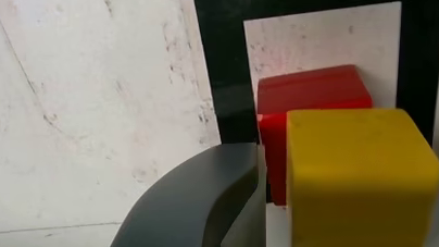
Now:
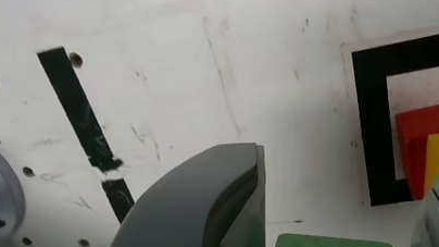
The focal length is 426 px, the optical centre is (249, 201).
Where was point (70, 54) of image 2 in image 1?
out of view
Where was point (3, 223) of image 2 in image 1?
out of view
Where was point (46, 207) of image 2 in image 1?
out of view
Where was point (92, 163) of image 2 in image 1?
out of view
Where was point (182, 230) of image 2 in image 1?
on the gripper
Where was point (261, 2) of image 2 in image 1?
out of view
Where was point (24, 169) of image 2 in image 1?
out of view
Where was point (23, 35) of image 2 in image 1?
out of view
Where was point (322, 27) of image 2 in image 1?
out of view
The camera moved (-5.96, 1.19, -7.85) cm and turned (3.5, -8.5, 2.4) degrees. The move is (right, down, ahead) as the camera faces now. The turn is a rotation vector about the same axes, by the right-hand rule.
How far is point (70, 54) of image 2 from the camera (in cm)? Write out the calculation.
Match in image 1: out of view, so can't triangulate
Estimated depth ≈ 26.3 cm
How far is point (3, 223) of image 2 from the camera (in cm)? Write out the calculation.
Match in image 1: out of view, so can't triangulate
Estimated depth ≈ 32.7 cm
